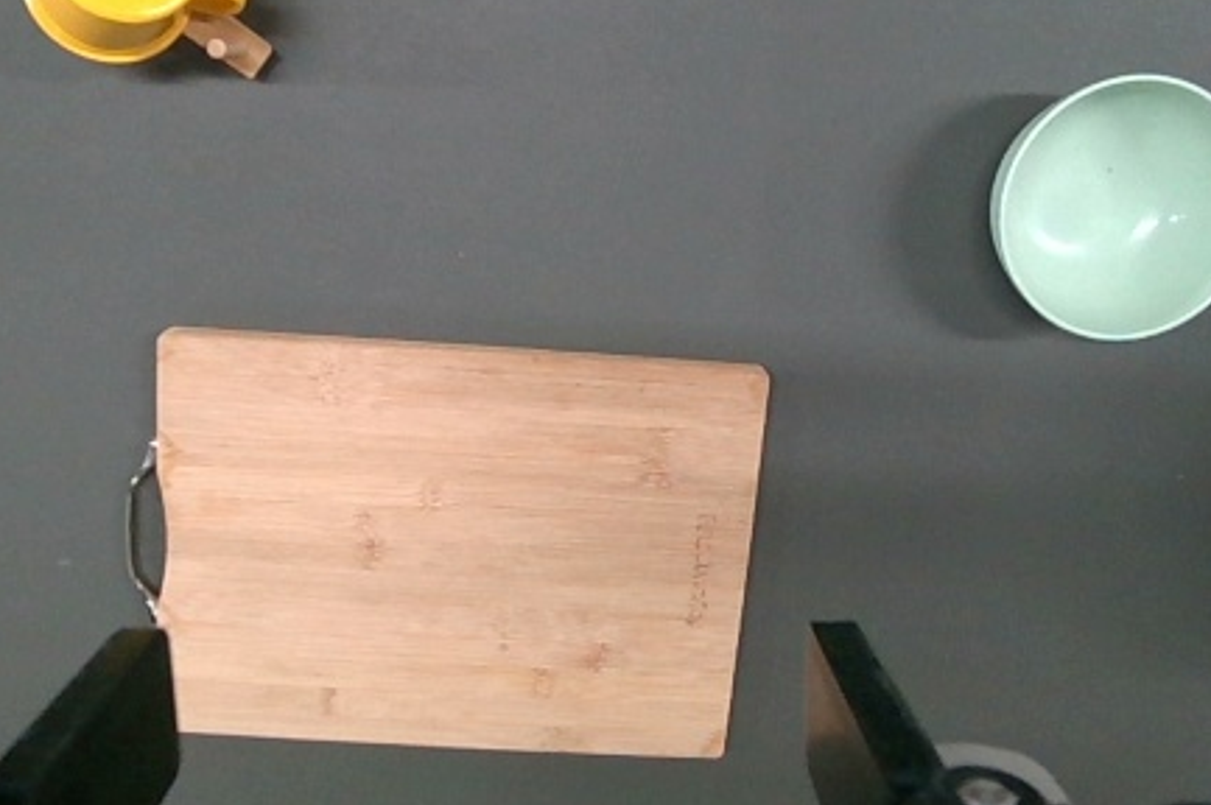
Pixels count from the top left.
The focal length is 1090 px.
With the gripper opened to 20 cm, will the wooden cutting board located at (437, 540) fit between the fingers? (Y/N)
N

How far away does the wooden cutting board located at (437, 540) sit from the point where this was shot? Answer in centimeters.
60.5 cm

